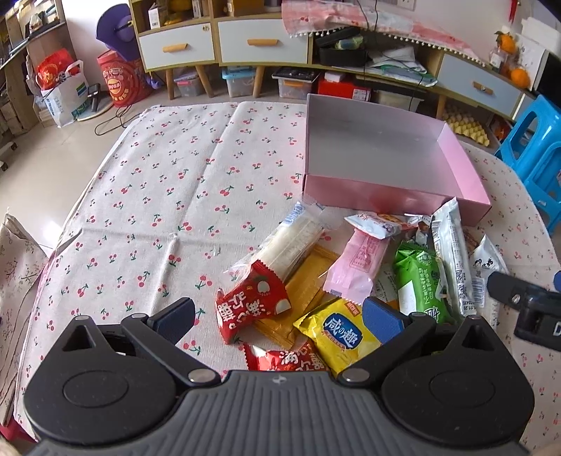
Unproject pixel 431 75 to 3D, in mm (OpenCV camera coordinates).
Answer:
(623, -658, 767)

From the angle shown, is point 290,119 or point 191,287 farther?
point 290,119

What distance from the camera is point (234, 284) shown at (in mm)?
240

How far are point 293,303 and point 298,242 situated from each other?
0.187 ft

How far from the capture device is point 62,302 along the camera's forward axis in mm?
220

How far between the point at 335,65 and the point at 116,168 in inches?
35.40

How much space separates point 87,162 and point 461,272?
4.266 feet

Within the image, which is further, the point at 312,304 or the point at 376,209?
the point at 376,209

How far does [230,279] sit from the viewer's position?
9.57 inches

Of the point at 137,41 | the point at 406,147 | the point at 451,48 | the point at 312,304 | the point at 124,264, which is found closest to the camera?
the point at 312,304

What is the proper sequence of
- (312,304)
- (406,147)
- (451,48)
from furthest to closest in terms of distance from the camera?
(451,48)
(406,147)
(312,304)

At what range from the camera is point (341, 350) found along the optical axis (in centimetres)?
18.4

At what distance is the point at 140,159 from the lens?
346mm

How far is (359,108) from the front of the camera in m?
0.364

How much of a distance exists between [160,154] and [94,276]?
0.204 metres

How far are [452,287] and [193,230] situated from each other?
27.1 cm

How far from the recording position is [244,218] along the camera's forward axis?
0.924ft

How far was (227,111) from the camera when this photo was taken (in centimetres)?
40.9

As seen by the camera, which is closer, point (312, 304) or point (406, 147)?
point (312, 304)

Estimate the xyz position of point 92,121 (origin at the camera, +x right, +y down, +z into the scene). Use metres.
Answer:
(-1.062, -0.666, 1.102)

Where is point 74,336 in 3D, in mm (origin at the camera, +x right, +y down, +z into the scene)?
(-72, 35, 67)

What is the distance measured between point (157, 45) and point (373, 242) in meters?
1.198

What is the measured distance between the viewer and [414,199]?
0.259 metres
